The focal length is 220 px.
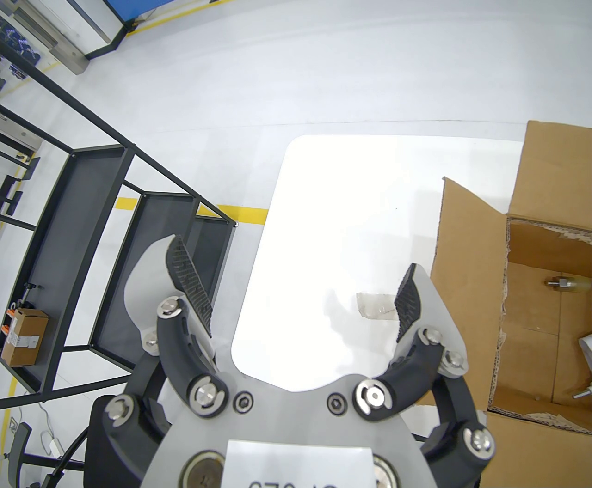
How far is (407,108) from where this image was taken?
121.2cm

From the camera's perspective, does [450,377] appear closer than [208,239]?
Yes

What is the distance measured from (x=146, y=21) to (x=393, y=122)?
11.406ft

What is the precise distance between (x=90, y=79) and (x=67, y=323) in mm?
3482

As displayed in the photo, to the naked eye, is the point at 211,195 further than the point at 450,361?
Yes

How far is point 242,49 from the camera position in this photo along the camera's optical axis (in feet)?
5.86

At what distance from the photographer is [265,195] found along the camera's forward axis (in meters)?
1.31

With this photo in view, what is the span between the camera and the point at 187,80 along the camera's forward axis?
186.6cm

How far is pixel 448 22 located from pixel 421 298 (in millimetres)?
2174

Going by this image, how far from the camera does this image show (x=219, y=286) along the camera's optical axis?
48.26 inches

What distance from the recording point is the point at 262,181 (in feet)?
4.39

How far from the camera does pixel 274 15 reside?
5.928 ft

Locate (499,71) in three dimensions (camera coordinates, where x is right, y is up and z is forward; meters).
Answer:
(1.197, 1.004, 1.114)

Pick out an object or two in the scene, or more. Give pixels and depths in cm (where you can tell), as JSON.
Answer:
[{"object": "small brass fitting", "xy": [566, 282]}, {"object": "black metal rack", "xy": [83, 221], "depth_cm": 67.3}, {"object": "bolt", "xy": [583, 393]}]

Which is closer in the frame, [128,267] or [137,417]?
[137,417]

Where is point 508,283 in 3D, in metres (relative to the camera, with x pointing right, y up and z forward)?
(0.391, -0.061, 0.370)

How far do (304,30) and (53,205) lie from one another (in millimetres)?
2035

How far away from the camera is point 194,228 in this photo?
4.314 feet
